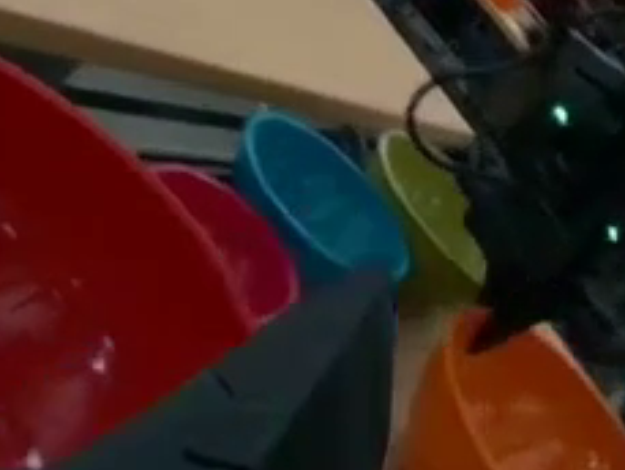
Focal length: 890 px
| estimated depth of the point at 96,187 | 0.409 meters |
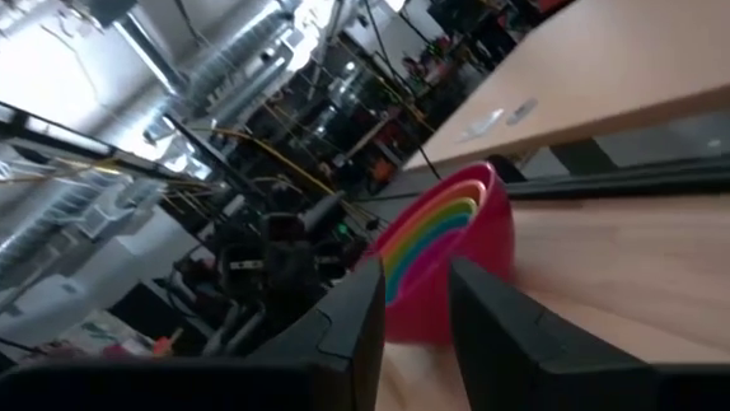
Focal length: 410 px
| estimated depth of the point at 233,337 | 1.215 meters |
